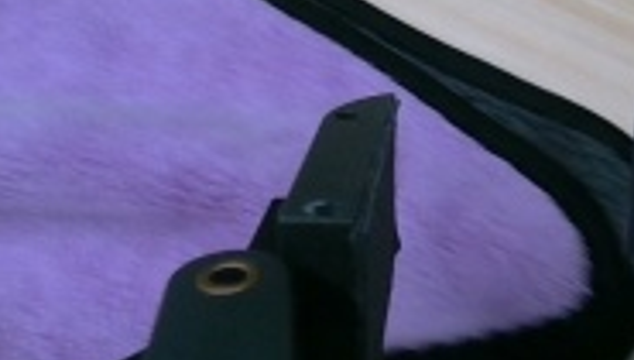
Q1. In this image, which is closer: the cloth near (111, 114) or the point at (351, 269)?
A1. the point at (351, 269)

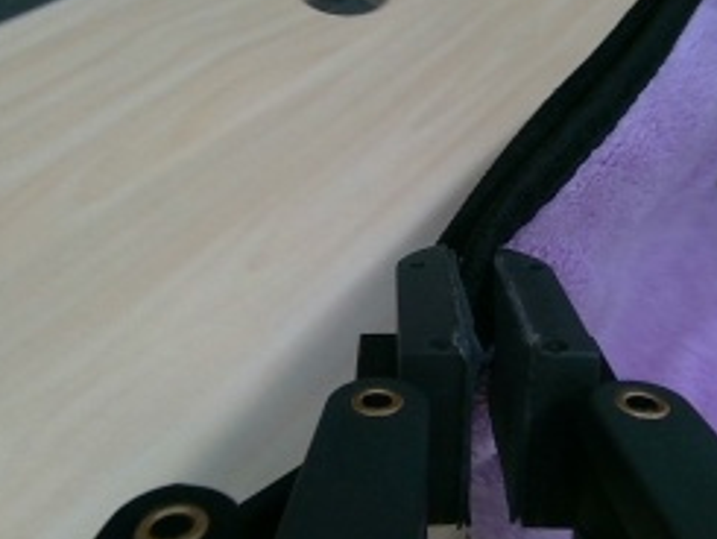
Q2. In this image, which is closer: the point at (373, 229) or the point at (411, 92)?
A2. the point at (373, 229)

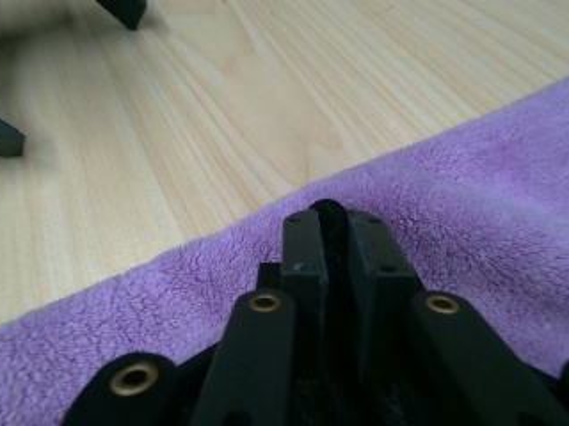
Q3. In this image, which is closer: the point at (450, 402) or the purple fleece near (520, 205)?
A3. the point at (450, 402)

